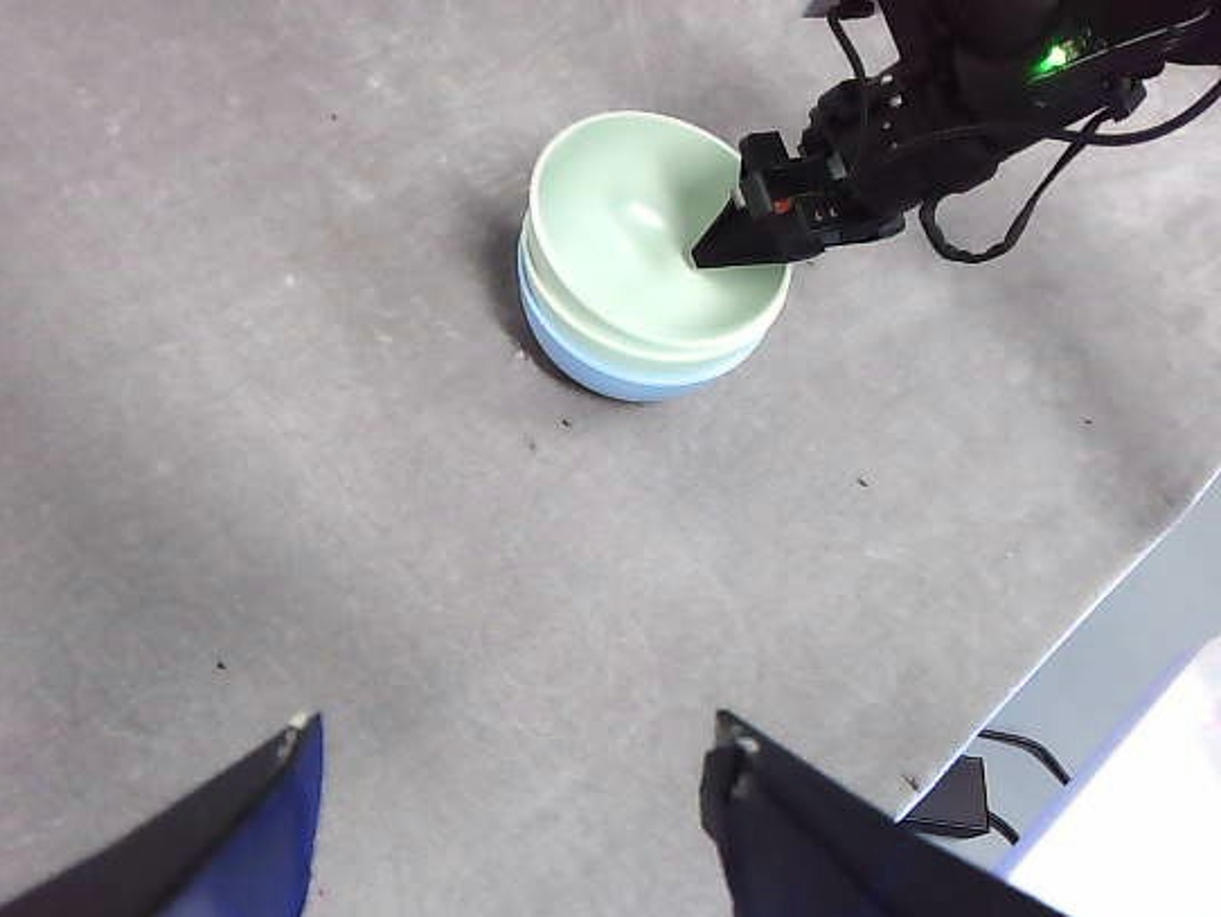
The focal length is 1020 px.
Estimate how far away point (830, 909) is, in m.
0.094
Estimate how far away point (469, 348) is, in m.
0.563
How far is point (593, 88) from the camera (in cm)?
66.7
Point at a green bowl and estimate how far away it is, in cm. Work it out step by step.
Position in the image: (627, 185)
Endpoints: (594, 118), (698, 353)
Size in pixels = √((698 − 594)² + (353 − 118)²) = 257 px
True size ≈ 13.8 cm
Distance from the camera = focal length × true size ÷ size in pixels = 1020 × 13.8 ÷ 257 = 54.8 cm
